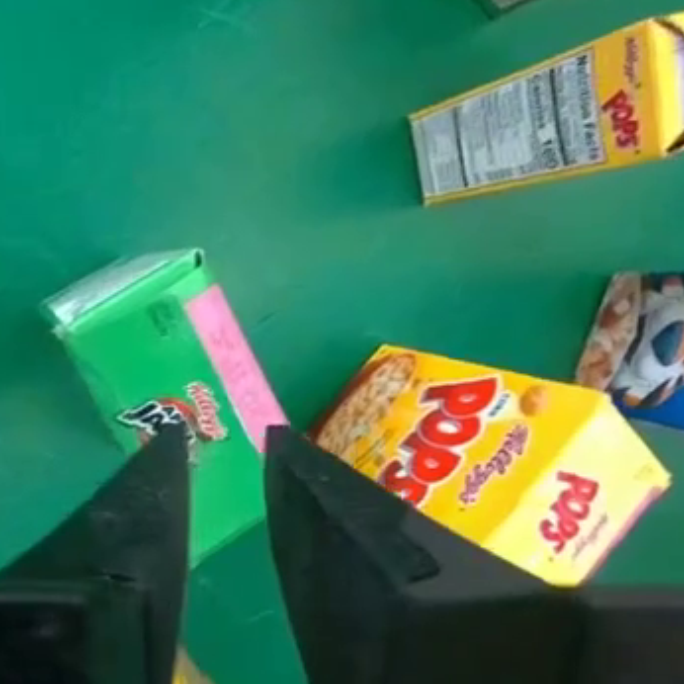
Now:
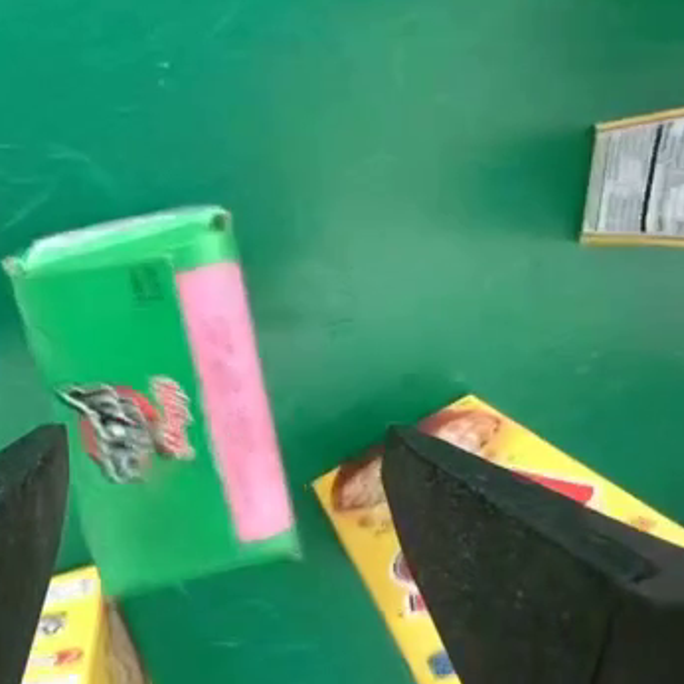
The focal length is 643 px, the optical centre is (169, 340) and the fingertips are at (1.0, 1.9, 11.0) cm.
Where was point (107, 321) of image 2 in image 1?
[142, 352]
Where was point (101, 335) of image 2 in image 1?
[140, 364]
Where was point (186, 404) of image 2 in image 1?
[212, 396]
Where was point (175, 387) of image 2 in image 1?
[202, 386]
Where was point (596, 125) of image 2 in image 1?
[408, 116]
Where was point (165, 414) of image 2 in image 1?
[198, 409]
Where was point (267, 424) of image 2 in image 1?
[271, 394]
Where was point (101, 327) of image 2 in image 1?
[139, 358]
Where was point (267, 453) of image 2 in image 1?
[277, 415]
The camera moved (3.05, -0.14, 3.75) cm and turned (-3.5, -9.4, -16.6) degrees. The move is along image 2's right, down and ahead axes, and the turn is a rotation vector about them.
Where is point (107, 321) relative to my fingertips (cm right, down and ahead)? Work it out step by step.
Same point in image 1: (142, 352)
Lens distortion: small
With the camera's turn undone = (142, 352) rotated by (3.5, 9.4, 16.6) degrees = (250, 320)
Parallax in x = 250 − 107 = 143 px
Pixels from centre = 250 − 169 = 81 px
Depth = (focal length × move right − pixels from centre × move ahead) ÷ parallax = (643 × 3.05 − 81 × 3.75) ÷ 143 = (1961.15 − 303.75) ÷ 143 = 1657.4 ÷ 143 = 11.6 cm
Right of the camera = (x − centre x) × depth ÷ focal length = (107 − 169) × 11.6 ÷ 643 = -1.1 cm
Down from the camera = (y − centre y) × depth ÷ focal length = (321 − 340) × 11.6 ÷ 643 = -0.3 cm
From the fingertips = (right, down, depth) − fingertips = (-1.1, -0.3, 11.6) − (1.0, 1.9, 11.0) = (-2.1, -2.2, 0.6) cm
Between the fingers? no
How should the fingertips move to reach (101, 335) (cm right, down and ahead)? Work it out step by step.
Same point in image 1: (140, 364)
Lens distortion: small
With the camera's turn undone = (140, 364) rotated by (3.5, 9.4, 16.6) degrees = (244, 331)
Parallax in x = 244 − 101 = 143 px
Pixels from centre = 244 − 169 = 75 px
Depth = (focal length × move right − pixels from centre × move ahead) ÷ parallax = (643 × 3.05 − 75 × 3.75) ÷ 143 = (1961.15 − 281.25) ÷ 143 = 1679.9 ÷ 143 = 11.7 cm
Right of the camera = (x − centre x) × depth ÷ focal length = (101 − 169) × 11.7 ÷ 643 = -1.2 cm
Down from the camera = (y − centre y) × depth ÷ focal length = (335 − 340) × 11.7 ÷ 643 = -0.1 cm
From the fingertips = (right, down, depth) − fingertips = (-1.2, -0.1, 11.7) − (1.0, 1.9, 11.0) = (-2.2, -2.0, 0.7) cm
Between the fingers? maybe
